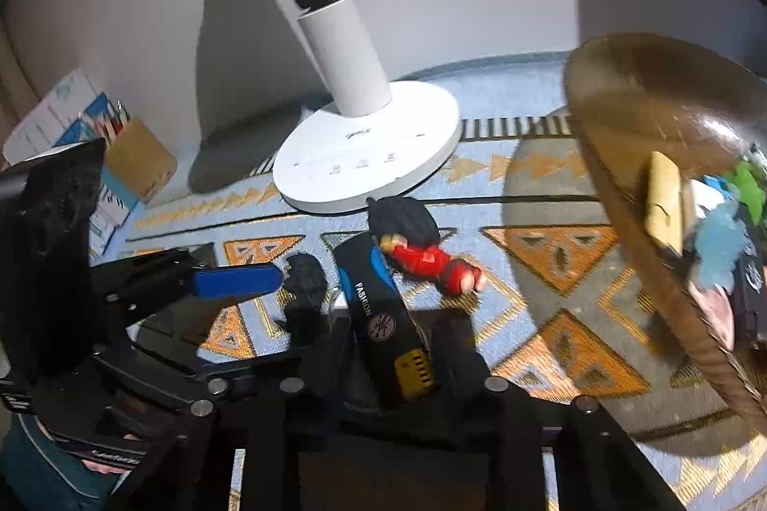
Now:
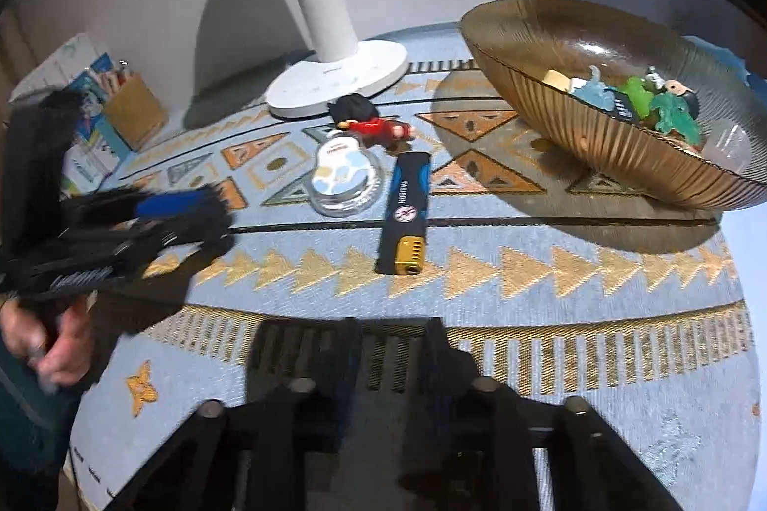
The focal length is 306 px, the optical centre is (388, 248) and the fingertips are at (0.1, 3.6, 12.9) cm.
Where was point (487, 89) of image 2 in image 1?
[575, 178]
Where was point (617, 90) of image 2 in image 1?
[739, 200]
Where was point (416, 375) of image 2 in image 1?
out of view
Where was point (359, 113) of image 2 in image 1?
[412, 234]
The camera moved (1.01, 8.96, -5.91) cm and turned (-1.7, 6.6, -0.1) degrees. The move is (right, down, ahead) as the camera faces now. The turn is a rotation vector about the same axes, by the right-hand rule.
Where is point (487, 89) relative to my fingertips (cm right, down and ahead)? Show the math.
Same point in image 1: (575, 178)
Lens distortion: too large to triangulate
Depth by eye ≈ 22.6 cm
Right of the camera ≈ 8.4 cm
Down from the camera ≈ -13.6 cm
From the fingertips = (right, down, depth) − fingertips = (8.4, -13.6, 22.6) − (0.1, 3.6, 12.9) = (8.3, -17.2, 9.7) cm
Would the fingertips close on that exact spot? no
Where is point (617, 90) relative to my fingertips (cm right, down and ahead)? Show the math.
Same point in image 1: (739, 200)
Lens distortion: too large to triangulate
Depth by eye ≈ 17.5 cm
Right of the camera ≈ 19.0 cm
Down from the camera ≈ -13.2 cm
From the fingertips = (right, down, depth) − fingertips = (19.0, -13.2, 17.5) − (0.1, 3.6, 12.9) = (18.9, -16.8, 4.6) cm
Would the fingertips close on that exact spot? no
